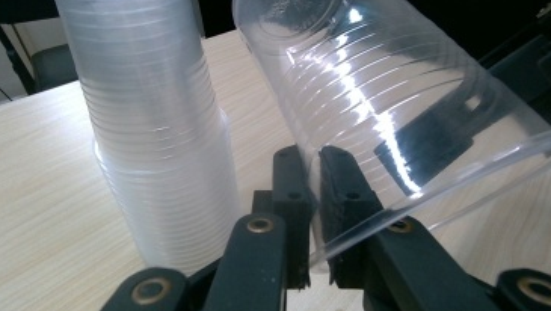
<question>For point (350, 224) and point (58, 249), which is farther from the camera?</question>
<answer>Point (58, 249)</answer>
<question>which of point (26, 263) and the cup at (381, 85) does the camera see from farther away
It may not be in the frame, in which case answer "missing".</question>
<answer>Point (26, 263)</answer>
